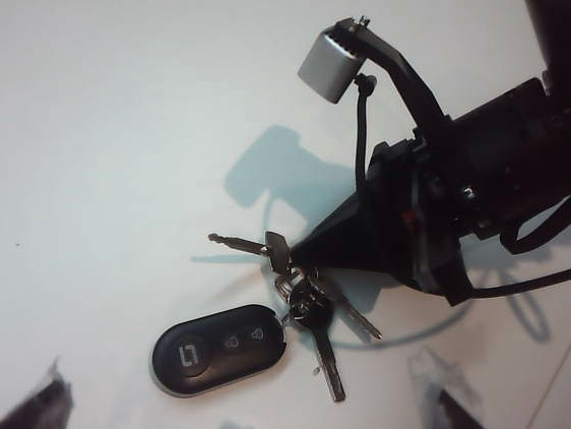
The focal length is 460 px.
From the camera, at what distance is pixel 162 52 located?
1.127ft

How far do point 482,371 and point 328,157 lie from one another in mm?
172

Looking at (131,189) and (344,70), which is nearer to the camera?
(344,70)

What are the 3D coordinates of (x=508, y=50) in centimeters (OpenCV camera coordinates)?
(23.0, -17.0, 47.8)

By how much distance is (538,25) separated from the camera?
0.162 m

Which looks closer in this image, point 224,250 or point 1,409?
point 1,409

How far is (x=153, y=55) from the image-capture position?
1.115 feet

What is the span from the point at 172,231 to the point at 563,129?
0.203m

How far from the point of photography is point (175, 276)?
0.260 metres

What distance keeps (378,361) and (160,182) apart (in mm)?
170

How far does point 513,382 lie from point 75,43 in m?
0.366

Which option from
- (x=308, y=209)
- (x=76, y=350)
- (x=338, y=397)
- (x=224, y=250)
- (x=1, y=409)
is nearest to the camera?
(x=1, y=409)

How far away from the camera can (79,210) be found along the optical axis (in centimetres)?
26.4

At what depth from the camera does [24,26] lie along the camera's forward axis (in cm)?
32.0

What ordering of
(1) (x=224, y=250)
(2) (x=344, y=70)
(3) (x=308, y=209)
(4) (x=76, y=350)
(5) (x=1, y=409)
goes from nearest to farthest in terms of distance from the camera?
(2) (x=344, y=70) → (5) (x=1, y=409) → (4) (x=76, y=350) → (1) (x=224, y=250) → (3) (x=308, y=209)

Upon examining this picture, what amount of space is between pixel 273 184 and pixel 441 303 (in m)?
0.134

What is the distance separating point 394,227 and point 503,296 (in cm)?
15.4

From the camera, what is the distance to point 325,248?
251 mm

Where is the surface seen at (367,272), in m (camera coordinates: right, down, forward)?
(0.053, 0.038, 0.296)

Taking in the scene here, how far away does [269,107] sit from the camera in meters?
0.346

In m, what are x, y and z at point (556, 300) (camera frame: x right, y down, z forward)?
(0.191, 0.061, 0.328)

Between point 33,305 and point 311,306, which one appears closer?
point 33,305

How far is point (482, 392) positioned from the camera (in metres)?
0.276
